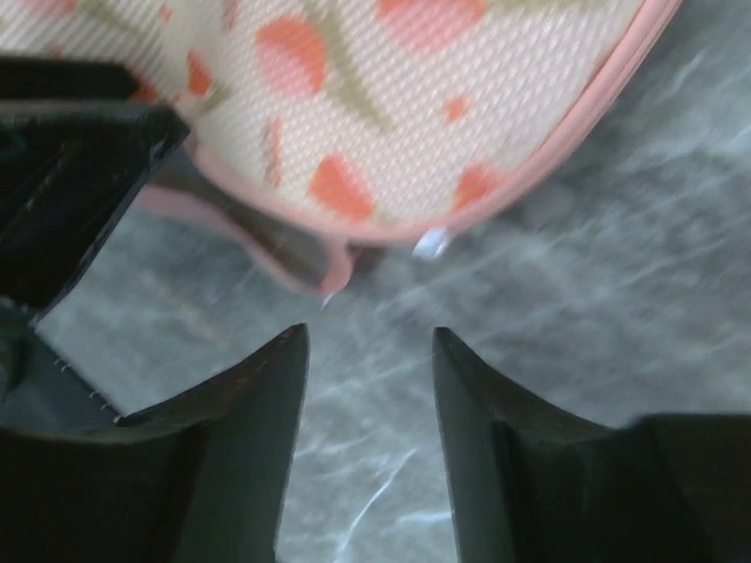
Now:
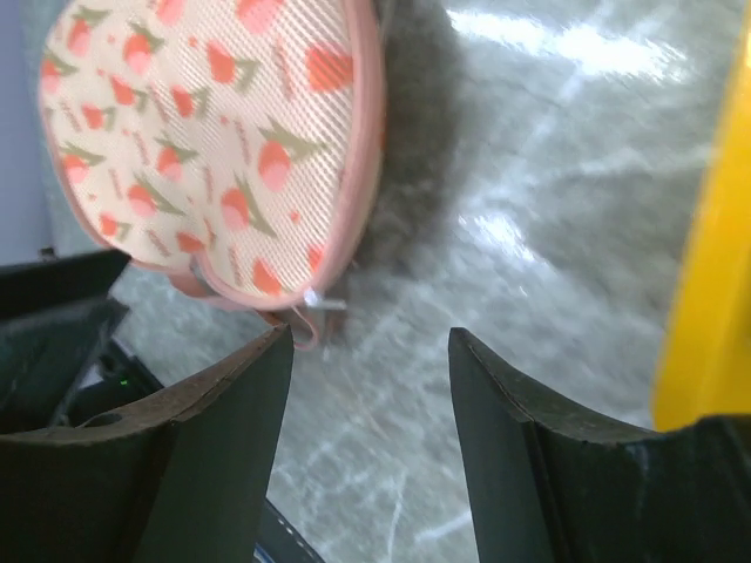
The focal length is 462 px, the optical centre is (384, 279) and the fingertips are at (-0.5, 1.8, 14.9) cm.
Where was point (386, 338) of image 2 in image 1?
[444, 295]
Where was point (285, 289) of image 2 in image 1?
[377, 216]
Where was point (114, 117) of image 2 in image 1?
out of view
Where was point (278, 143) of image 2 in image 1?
out of view
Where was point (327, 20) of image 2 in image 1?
out of view
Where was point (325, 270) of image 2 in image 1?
[482, 208]
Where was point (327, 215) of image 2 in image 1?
[534, 125]
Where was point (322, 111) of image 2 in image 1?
out of view
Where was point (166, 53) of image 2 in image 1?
out of view
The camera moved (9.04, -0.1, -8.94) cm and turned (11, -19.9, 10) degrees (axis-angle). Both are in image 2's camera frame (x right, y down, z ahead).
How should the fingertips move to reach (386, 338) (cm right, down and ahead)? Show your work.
In image 1: (444, 295)
Lens distortion: small
Without the rotation = (444, 295) rotated by (-11, 19.9, -10) degrees = (637, 365)
Shift in x = 637 - 386 = 251 px
Pixels from centre = 637 - 384 = 253 px
Depth = (focal length × move right - pixels from centre × move ahead) / shift = (462 × 9.04 - 253 × (-8.94)) / 251 = (4176.48 - (-2261.82)) / 251 = 6438.3 / 251 = 25.7 cm
Right of the camera = (x - centre x) × depth / focal length = (386 - 384) × 25.7 / 462 = 0.1 cm
Down from the camera = (y - centre y) × depth / focal length = (338 - 279) × 25.7 / 462 = 3.3 cm
Offset = (right, down, depth) - fingertips = (0.1, 3.3, 25.7) - (-0.5, 1.8, 14.9) = (0.6, 1.5, 10.8) cm
Would closing now pinch that exact spot? no
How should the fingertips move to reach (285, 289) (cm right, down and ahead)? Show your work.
In image 1: (377, 216)
Lens distortion: small
Without the rotation = (377, 216) rotated by (-11, 19.9, -10) degrees = (539, 292)
Shift in x = 539 - 285 = 254 px
Pixels from centre = 539 - 384 = 155 px
Depth = (focal length × move right - pixels from centre × move ahead) / shift = (462 × 9.04 - 155 × (-8.94)) / 254 = (4176.48 - (-1385.7)) / 254 = 5562.18 / 254 = 21.9 cm
Right of the camera = (x - centre x) × depth / focal length = (285 - 384) × 21.9 / 462 = -4.7 cm
Down from the camera = (y - centre y) × depth / focal length = (289 - 279) × 21.9 / 462 = 0.5 cm
Offset = (right, down, depth) - fingertips = (-4.7, 0.5, 21.9) - (-0.5, 1.8, 14.9) = (-4.2, -1.3, 7.0) cm
Would closing now pinch that exact spot? no
